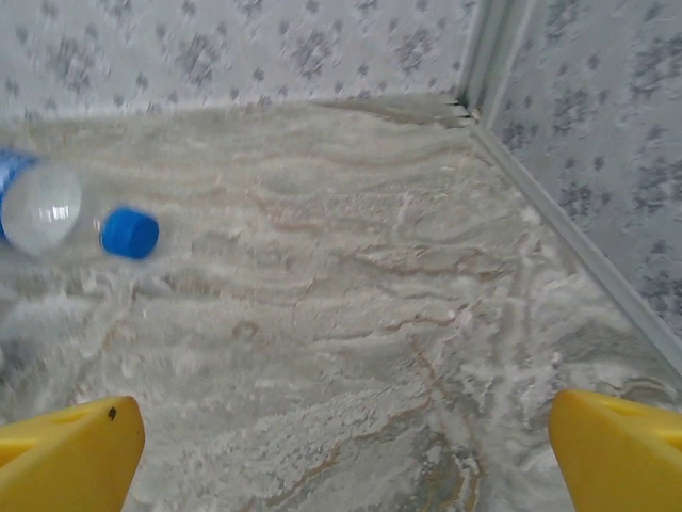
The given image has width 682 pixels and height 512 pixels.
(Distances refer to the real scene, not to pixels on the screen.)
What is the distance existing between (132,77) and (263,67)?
13.0 centimetres

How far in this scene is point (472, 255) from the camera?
0.957ft

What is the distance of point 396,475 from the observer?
0.626ft

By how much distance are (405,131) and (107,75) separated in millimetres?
298

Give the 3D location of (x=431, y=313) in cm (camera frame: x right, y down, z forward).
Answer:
(5.4, 3.5, 25.6)

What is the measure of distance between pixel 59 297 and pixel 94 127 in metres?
0.202

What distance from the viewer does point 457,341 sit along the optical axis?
0.242 meters

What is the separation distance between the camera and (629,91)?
0.325 m

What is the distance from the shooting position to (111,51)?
391 mm

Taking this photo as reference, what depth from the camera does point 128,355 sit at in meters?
0.225

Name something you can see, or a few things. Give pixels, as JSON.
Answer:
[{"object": "clear bottle", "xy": [33, 202]}]

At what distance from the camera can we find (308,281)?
0.880 feet

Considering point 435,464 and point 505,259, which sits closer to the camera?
point 435,464

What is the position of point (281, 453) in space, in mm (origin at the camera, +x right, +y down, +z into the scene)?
(-29, 93, 195)

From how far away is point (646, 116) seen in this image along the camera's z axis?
314mm

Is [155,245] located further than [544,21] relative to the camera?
No

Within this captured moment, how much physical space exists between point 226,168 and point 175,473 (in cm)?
23.6

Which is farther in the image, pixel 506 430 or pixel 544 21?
pixel 544 21
